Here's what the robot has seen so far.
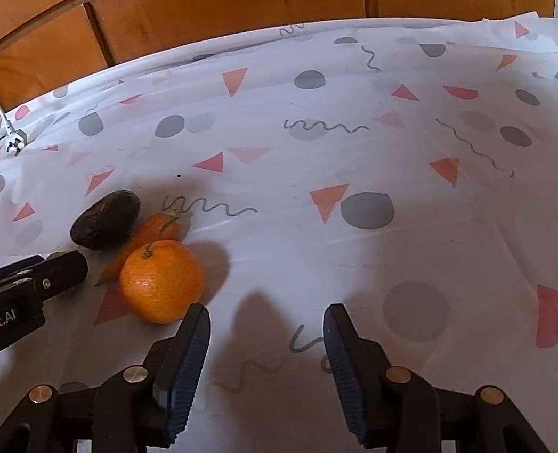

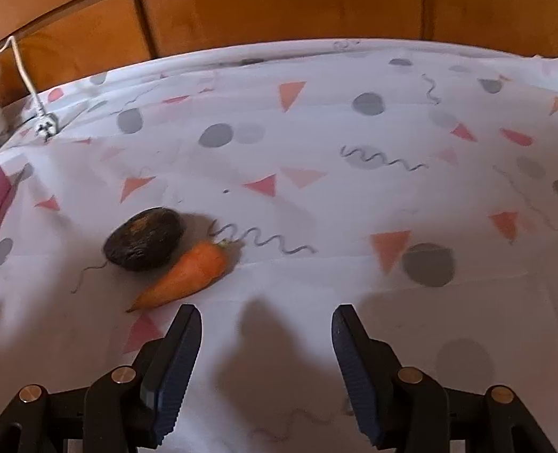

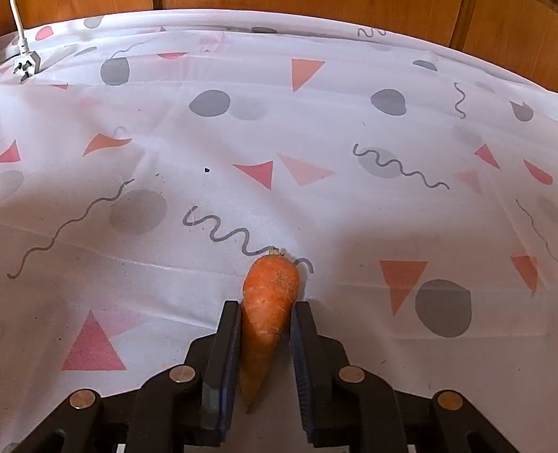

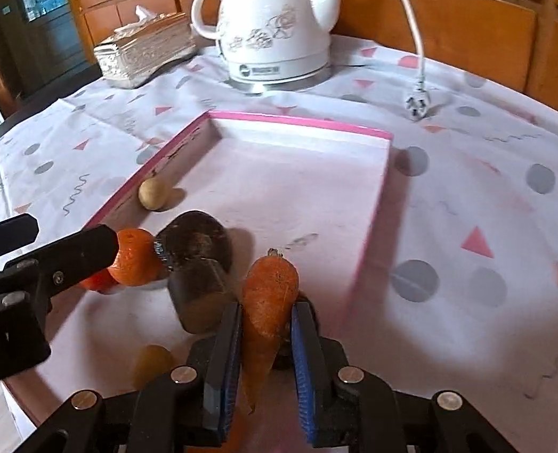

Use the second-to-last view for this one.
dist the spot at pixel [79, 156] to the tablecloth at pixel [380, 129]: 204mm
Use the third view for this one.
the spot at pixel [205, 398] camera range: 72mm
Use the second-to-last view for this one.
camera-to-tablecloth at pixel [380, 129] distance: 218mm
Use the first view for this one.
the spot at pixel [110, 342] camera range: 139mm
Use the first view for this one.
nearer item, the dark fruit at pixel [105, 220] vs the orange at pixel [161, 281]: the orange
